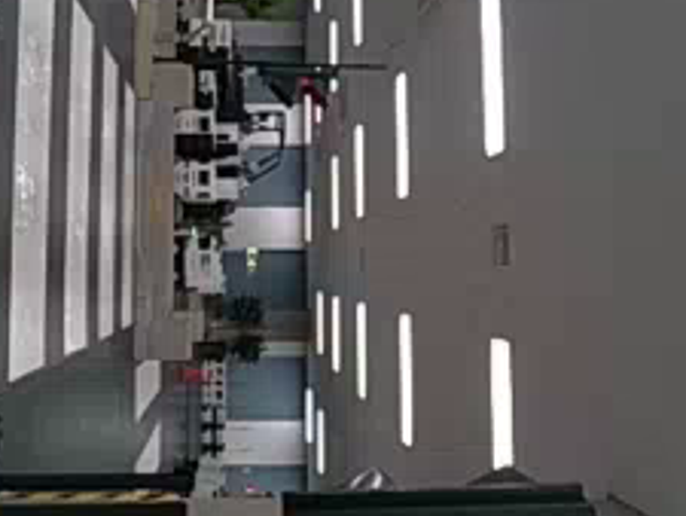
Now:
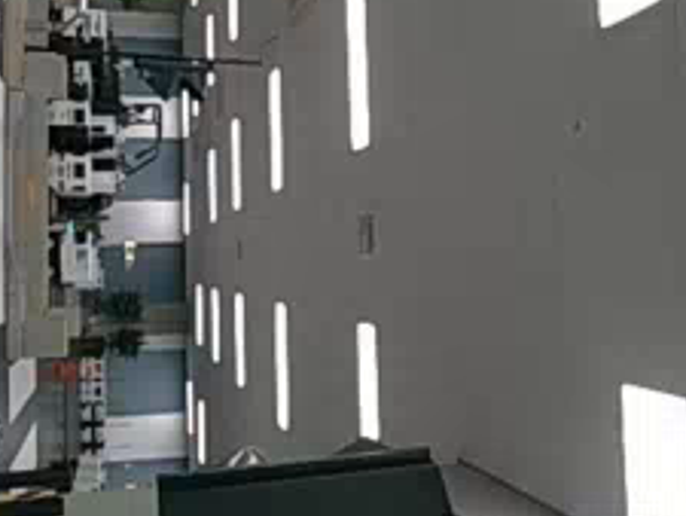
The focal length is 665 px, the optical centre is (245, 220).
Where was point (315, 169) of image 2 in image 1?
[444, 176]
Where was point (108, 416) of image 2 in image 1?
[228, 420]
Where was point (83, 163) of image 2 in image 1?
[208, 170]
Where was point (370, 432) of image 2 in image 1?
[504, 456]
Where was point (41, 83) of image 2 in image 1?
[168, 93]
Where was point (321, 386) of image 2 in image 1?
[449, 403]
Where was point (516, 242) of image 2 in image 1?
[681, 257]
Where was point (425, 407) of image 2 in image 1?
[568, 434]
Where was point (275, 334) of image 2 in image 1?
[400, 346]
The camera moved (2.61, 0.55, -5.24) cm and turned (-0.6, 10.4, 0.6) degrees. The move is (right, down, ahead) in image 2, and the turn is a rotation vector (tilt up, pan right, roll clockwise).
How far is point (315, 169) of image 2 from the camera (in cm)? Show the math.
Match in image 1: (444, 176)
Lens distortion: small
With the camera's turn undone = (444, 176) rotated by (0.6, -10.4, -0.6) degrees = (318, 169)
Disparity in x = 318 - 315 = 3 px, too small to triangulate
Depth by eye ≈ 558.6 cm
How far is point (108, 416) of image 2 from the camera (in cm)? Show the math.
Match in image 1: (228, 420)
Lens distortion: small
With the camera's turn undone = (228, 420) rotated by (0.6, -10.4, -0.6) degrees = (108, 417)
Disparity in y = 417 - 416 = 1 px, too small to triangulate
Depth by eye ≈ 1235.3 cm
